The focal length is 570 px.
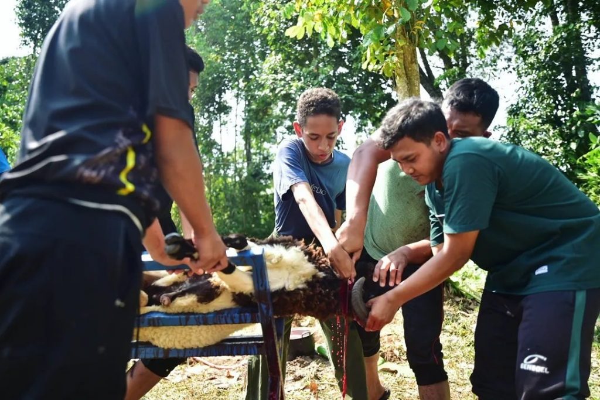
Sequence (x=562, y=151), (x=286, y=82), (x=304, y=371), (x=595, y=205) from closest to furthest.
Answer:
(x=595, y=205)
(x=304, y=371)
(x=562, y=151)
(x=286, y=82)

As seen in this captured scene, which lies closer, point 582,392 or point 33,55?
point 582,392

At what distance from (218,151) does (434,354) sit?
1692 centimetres

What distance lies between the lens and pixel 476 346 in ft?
9.02

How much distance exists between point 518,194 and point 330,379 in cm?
245

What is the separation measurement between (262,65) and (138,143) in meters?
15.6

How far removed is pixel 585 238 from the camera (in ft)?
7.76

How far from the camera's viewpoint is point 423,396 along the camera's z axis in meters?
3.14

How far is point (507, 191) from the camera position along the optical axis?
240cm

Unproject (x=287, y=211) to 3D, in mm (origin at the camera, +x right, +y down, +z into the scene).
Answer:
(-79, 70, 3578)

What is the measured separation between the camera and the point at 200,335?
8.24ft

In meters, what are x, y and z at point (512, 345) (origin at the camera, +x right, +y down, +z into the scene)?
(0.98, 0.67, 2.62)

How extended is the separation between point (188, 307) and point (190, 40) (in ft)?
62.0

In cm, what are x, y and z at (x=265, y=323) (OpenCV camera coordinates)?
(-14, 52, 238)

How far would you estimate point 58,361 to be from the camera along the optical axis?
1447 mm

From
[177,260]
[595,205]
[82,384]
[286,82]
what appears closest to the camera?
[82,384]

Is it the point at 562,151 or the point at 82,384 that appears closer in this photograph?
the point at 82,384

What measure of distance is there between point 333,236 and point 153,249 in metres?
1.01

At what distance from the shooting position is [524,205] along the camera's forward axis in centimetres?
242

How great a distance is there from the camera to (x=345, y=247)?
296 centimetres

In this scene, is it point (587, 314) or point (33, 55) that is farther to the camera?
point (33, 55)

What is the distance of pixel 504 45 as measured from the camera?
49.6 ft

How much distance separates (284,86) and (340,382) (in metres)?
12.8
